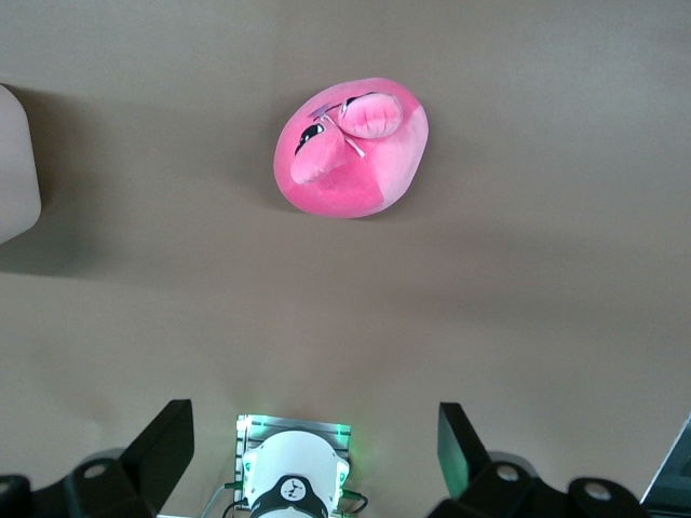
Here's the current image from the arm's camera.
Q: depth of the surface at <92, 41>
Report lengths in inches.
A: About 20.0 in from the camera.
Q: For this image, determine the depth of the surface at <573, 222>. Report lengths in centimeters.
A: I'd estimate 59.3 cm.
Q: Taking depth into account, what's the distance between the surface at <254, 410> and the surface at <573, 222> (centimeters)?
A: That's roughly 58.4 cm.
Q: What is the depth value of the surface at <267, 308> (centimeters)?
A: 63.8 cm, roughly.
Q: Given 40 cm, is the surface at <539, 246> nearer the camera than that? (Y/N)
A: N
